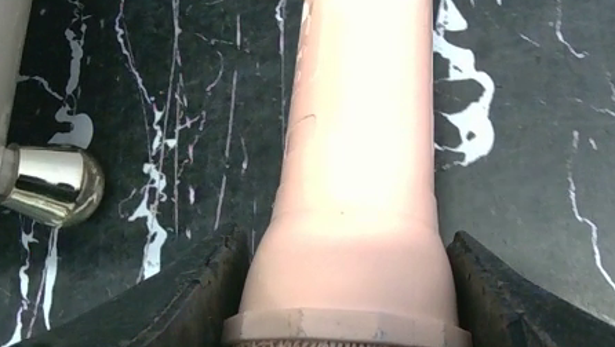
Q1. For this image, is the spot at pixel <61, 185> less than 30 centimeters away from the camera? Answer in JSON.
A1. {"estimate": true}

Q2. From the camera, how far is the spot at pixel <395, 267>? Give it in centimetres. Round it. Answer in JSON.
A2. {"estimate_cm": 11}

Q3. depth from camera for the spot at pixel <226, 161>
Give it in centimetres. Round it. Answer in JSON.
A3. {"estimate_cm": 19}

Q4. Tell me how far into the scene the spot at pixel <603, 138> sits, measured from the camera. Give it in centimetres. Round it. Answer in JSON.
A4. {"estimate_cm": 16}

